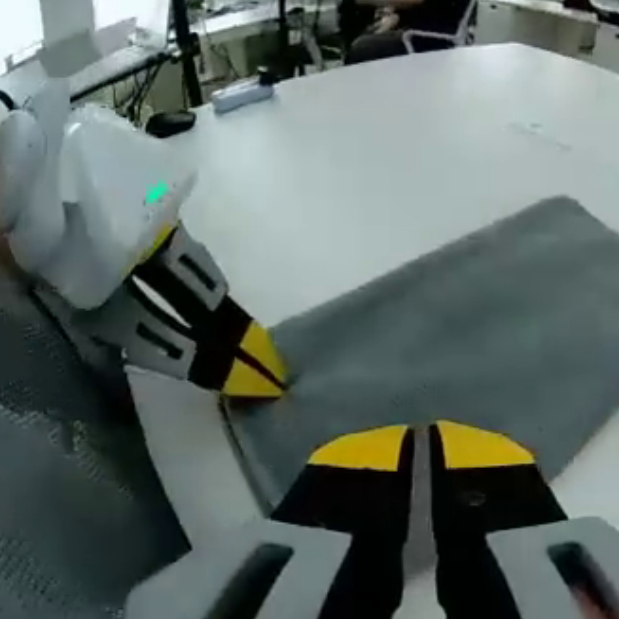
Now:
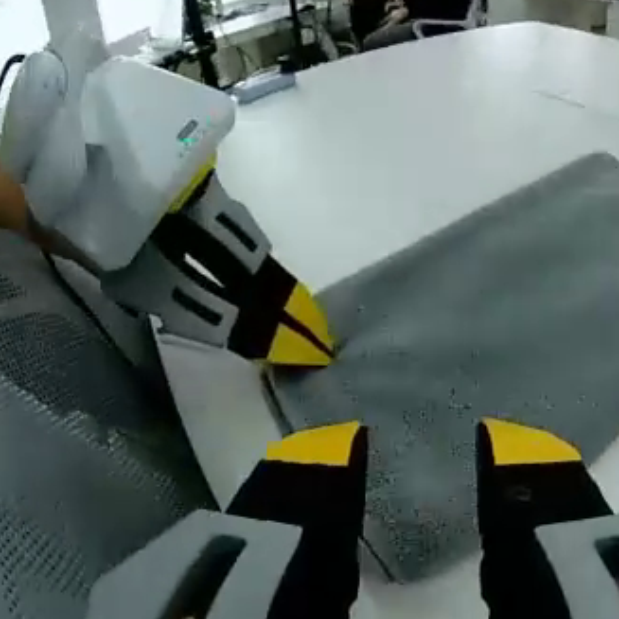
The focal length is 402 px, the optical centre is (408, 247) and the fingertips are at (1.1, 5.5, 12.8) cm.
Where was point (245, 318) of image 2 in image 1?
[203, 353]
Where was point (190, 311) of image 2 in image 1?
[153, 345]
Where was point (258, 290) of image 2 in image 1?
[216, 327]
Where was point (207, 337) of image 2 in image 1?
[168, 369]
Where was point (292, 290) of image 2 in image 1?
[247, 328]
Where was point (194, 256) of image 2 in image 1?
[157, 293]
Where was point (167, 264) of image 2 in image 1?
[133, 301]
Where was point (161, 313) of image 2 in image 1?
[127, 346]
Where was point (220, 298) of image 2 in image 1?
[181, 334]
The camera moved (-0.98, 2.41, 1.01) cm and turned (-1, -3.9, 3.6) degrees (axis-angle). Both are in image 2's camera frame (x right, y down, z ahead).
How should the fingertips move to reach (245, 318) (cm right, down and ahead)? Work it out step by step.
Same point in image 1: (203, 353)
Lens distortion: too large to triangulate
Estimated depth ≈ 18.2 cm
Right of the camera ≈ -8.0 cm
Down from the camera ≈ 3.5 cm
From the fingertips = (right, down, depth) - fingertips = (-8.0, 3.5, 18.2) - (1.1, 5.5, 12.8) = (-9.1, -2.0, 5.4) cm
Would closing now pinch that exact spot? no
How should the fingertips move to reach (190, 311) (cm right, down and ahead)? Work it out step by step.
Same point in image 1: (153, 345)
Lens distortion: too large to triangulate
Estimated depth ≈ 15.9 cm
Right of the camera ≈ -9.8 cm
Down from the camera ≈ 2.9 cm
From the fingertips = (right, down, depth) - fingertips = (-9.8, 2.9, 15.9) - (1.1, 5.5, 12.8) = (-10.9, -2.6, 3.1) cm
Would closing now pinch that exact spot? no
